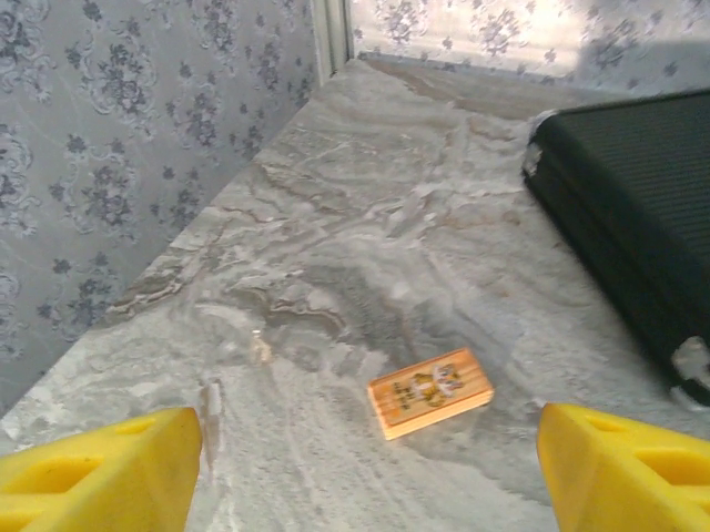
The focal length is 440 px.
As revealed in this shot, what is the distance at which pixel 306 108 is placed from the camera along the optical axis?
0.456m

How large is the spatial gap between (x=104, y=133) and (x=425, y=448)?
0.301 m

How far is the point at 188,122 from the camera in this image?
0.380 meters

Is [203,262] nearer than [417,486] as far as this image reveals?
No

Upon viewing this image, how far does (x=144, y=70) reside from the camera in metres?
0.326

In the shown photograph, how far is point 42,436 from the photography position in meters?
0.238

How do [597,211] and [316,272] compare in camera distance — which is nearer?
[597,211]

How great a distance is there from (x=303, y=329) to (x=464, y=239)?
13.3cm

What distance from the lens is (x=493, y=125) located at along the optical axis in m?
0.412

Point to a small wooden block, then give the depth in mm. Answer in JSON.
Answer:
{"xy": [430, 392], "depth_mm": 225}

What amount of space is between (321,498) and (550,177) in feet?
0.800

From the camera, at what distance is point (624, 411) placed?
0.743 feet

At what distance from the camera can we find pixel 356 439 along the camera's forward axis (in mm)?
226

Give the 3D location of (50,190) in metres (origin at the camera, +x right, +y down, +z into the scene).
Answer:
(-0.206, -0.051, 0.286)

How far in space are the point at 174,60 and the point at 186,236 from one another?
0.474 ft

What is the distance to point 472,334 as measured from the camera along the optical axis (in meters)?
0.264

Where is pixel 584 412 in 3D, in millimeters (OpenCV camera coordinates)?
(43, 28, 83)

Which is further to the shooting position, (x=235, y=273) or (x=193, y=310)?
(x=235, y=273)
